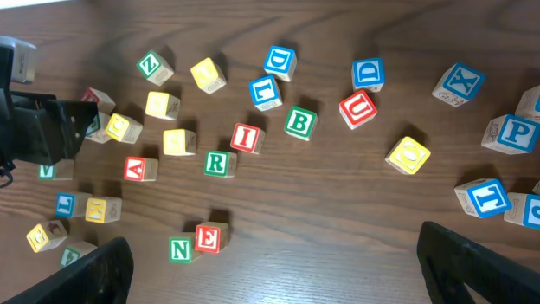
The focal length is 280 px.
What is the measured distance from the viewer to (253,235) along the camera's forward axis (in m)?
0.350

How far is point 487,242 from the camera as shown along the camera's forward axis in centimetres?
29.4

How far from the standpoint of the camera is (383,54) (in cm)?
33.3

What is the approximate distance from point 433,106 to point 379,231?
0.154 meters

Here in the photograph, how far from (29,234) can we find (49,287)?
1.455 feet

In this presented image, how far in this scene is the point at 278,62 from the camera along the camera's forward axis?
1.080ft

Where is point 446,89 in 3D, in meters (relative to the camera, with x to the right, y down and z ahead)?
(0.180, -0.064, 0.287)

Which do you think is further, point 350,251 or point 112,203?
point 112,203

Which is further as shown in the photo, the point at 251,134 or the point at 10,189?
the point at 10,189

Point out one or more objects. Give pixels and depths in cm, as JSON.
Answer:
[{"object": "table", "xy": [278, 282], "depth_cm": 33.8}]

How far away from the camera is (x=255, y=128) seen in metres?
0.329

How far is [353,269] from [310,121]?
0.175 m

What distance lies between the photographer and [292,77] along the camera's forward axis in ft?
1.164

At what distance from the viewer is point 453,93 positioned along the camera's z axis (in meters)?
0.286

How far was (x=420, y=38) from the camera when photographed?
32.5cm

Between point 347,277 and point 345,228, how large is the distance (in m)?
0.056

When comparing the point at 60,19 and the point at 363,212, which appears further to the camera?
the point at 60,19

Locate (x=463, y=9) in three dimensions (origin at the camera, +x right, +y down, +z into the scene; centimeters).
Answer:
(21.9, -16.1, 31.8)
